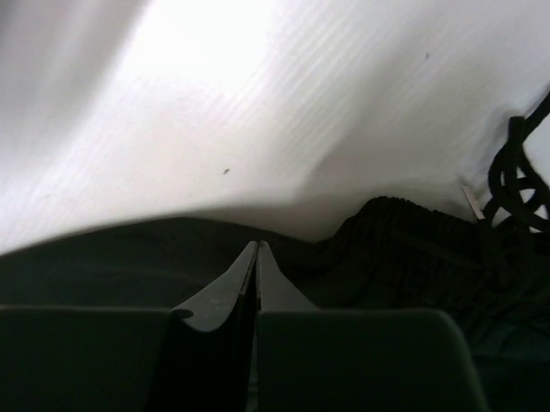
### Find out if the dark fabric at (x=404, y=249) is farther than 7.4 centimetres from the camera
yes

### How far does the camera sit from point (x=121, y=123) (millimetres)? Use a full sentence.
The camera sees point (x=121, y=123) at a depth of 179 millimetres.

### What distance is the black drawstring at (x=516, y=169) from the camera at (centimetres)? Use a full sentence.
The estimated depth of the black drawstring at (x=516, y=169) from the camera is 15.2 centimetres.

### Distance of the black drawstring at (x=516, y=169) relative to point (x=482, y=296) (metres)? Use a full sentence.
The Euclidean distance from point (x=482, y=296) to the black drawstring at (x=516, y=169) measures 0.064 metres.

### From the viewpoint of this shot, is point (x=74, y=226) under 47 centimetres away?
yes

